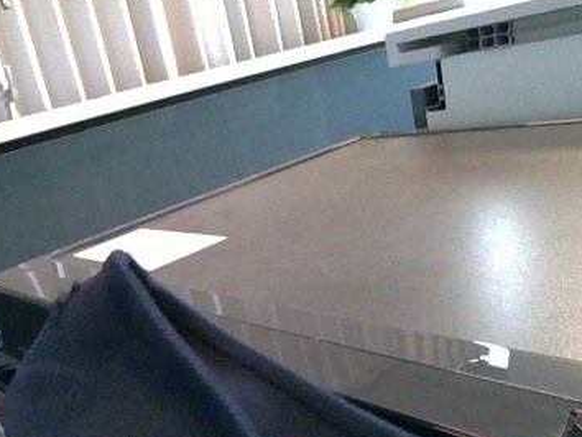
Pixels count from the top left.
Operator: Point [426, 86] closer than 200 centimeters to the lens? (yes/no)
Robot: yes
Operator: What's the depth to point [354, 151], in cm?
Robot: Roughly 79.3 centimeters from the viewpoint.
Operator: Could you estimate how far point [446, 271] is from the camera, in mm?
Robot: Roughly 354 millimeters from the viewpoint.
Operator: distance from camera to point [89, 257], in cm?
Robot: Somewhere near 54.9 centimeters.
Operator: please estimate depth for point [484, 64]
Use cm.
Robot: Estimated at 73.5 centimeters.
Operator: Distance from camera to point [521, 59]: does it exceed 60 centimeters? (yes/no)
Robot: yes
